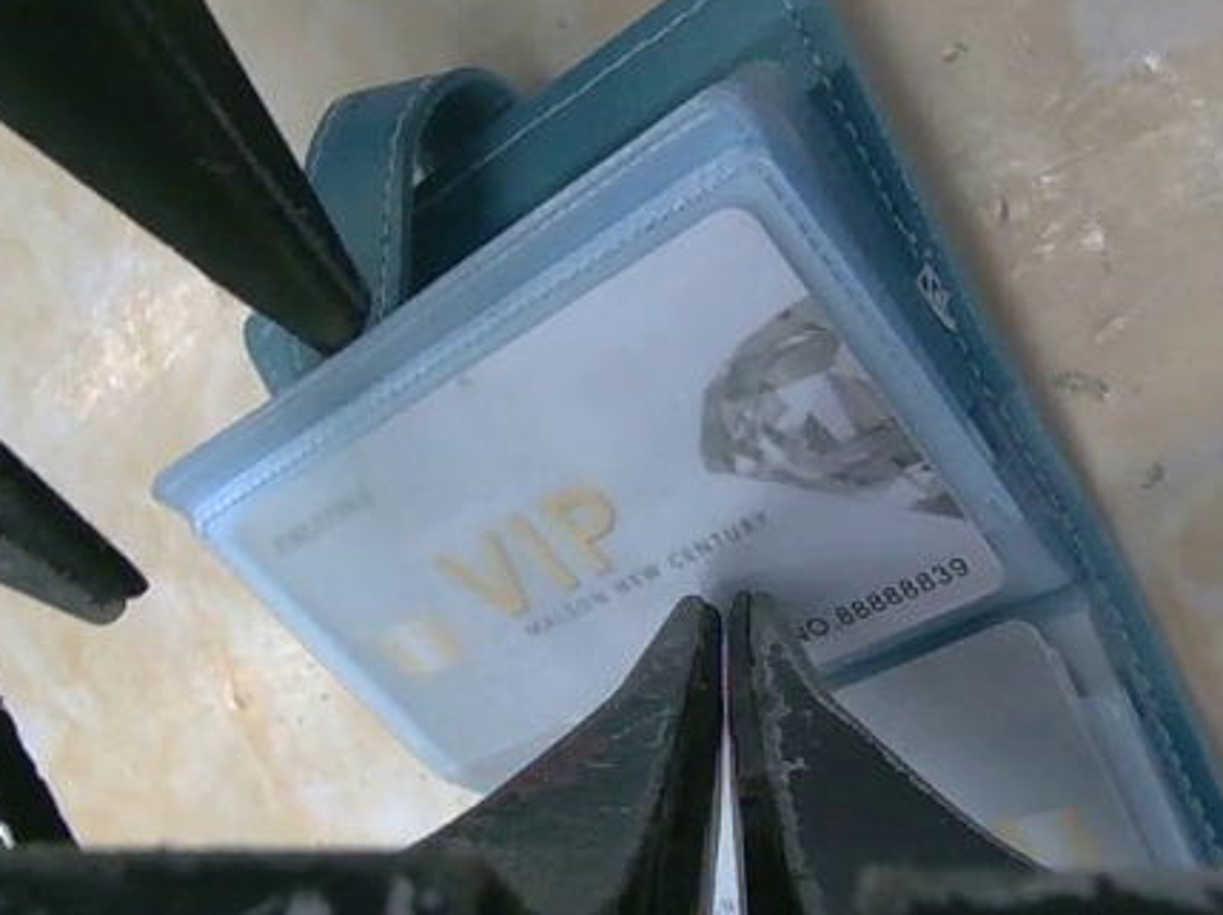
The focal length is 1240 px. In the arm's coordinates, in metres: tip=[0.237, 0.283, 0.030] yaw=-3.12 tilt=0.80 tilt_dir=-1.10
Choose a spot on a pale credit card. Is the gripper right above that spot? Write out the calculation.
Pale credit card: pixel (671, 454)
Where the gripper would land: (779, 583)
Error right in the picture ≈ -0.002 m
Error up in the picture ≈ 0.022 m
Picture right, in the arm's axes = (cos(yaw), sin(yaw)) = (cos(-3.12), sin(-3.12)) = (-1.000, -0.022)
Picture up, in the arm's axes = (-sin(yaw), cos(yaw)) = (0.022, -1.000)
Move = error right · picture right + error up · picture up = -0.002 · (-1.000, -0.022) + 0.022 · (0.022, -1.000) = (0.002, -0.022) m
Target = tip + move = (0.237, 0.283) + (0.002, -0.022) = (0.239, 0.261) m
Distance to move = √(0.002² + (-0.022)²) = 0.022 m
Lined up (within 0.02 m)? 0.022 ≥ 0.02, so no
